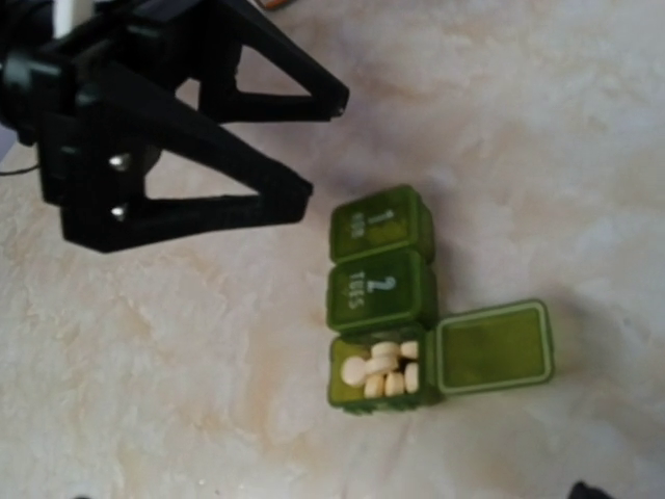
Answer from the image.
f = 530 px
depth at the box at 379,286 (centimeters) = 19.8
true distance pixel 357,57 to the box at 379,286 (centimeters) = 17.5
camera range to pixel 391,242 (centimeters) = 20.5
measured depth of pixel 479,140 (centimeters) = 23.8
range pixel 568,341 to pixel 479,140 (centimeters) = 10.4
